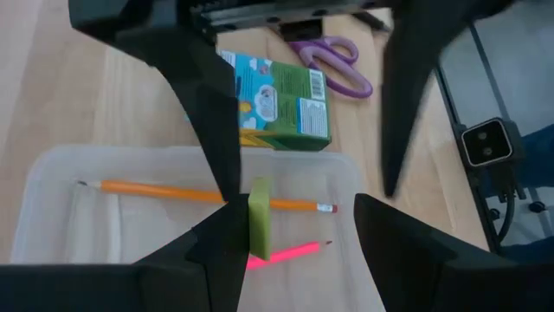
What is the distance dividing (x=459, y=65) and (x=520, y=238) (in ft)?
6.335

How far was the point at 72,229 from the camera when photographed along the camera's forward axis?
17.6cm

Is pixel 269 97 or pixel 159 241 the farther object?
pixel 269 97

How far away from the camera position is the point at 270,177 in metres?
0.232

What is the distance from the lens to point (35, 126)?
7.52 inches

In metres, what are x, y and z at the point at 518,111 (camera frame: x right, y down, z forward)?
(1.624, -0.321, 1.885)

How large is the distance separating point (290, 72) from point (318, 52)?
6.7 centimetres

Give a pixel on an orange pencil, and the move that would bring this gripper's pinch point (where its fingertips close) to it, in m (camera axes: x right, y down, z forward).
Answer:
(199, 194), offset (-0.068, 0.007, 0.096)

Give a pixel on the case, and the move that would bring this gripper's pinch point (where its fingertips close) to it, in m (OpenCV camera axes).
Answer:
[52,173], offset (-0.143, -0.010, 0.053)

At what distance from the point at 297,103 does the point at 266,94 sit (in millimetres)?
27

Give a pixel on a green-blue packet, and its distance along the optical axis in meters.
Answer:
(281, 100), 0.231 meters

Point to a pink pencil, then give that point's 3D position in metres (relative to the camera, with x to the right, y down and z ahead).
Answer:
(290,253), at (0.008, 0.071, 0.210)

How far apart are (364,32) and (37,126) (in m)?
0.339

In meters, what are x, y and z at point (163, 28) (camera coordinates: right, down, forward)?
(-0.042, -0.047, 0.101)

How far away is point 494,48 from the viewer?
2064 millimetres

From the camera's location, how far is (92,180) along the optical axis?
0.609 ft

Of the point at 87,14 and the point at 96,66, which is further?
the point at 96,66

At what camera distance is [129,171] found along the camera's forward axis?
0.623ft

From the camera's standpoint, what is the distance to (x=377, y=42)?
345 millimetres

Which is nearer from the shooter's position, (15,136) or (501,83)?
(15,136)

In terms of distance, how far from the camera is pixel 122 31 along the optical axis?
106mm
